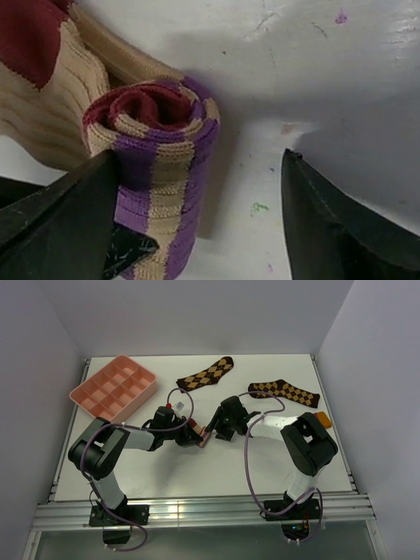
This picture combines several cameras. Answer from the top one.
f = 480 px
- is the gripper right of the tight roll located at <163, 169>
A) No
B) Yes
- B
